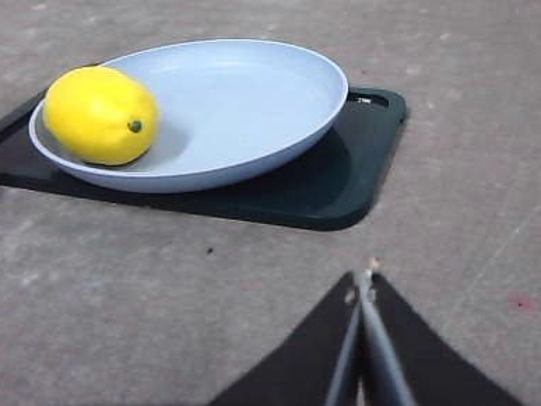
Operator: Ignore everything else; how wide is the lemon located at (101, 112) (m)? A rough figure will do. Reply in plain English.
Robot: The true width of the lemon located at (101, 112) is 0.07 meters.
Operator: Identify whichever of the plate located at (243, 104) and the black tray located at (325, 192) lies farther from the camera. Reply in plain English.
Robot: Comparing the plate located at (243, 104) with the black tray located at (325, 192), the object at greater depth is the plate.
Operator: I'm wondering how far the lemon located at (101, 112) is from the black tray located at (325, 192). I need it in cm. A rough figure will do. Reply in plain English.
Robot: The 3D distance between the black tray located at (325, 192) and the lemon located at (101, 112) comes to 13 centimeters.
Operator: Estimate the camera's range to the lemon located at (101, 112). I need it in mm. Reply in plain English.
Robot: Relative to the camera, the lemon located at (101, 112) sits at a depth of 354 millimeters.
